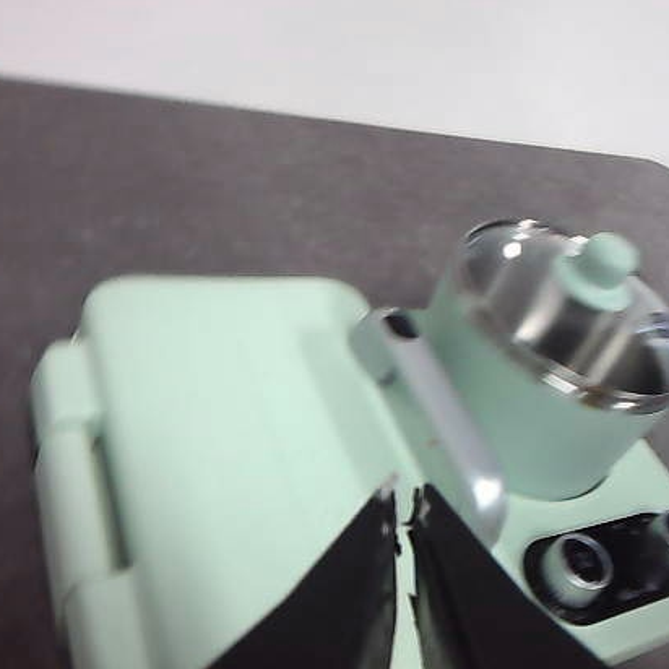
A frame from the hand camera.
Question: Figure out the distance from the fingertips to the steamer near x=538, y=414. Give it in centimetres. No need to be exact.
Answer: 27 cm

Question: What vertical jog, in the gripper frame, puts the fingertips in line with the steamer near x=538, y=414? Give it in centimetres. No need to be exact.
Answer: down: 11 cm

